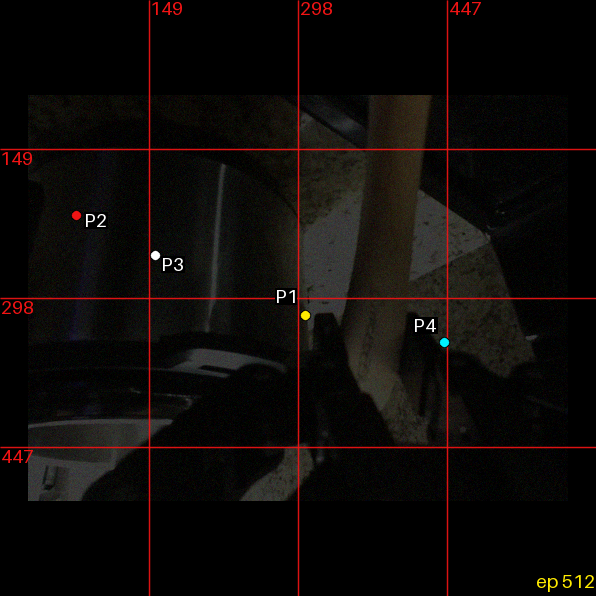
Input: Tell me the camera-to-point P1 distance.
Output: Approx. 351 mm.
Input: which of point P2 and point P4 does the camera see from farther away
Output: Point P4.
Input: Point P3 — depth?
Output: Approx. 261 mm.
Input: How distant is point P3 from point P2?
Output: Approx. 57 mm.
